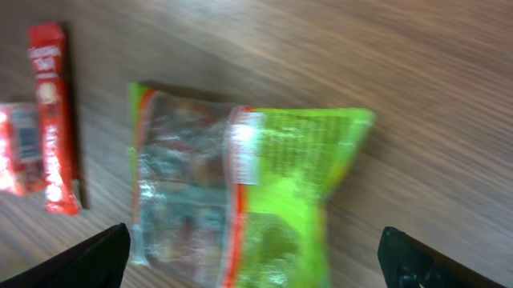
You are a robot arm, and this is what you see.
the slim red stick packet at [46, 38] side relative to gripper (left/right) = left
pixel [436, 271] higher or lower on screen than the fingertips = lower
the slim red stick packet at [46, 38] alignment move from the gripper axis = left: 166 millimetres, then up: 62 millimetres
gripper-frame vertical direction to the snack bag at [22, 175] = down
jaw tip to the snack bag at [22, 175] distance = 218 millimetres
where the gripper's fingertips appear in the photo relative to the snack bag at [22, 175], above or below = below
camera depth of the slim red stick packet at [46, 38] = 204 millimetres
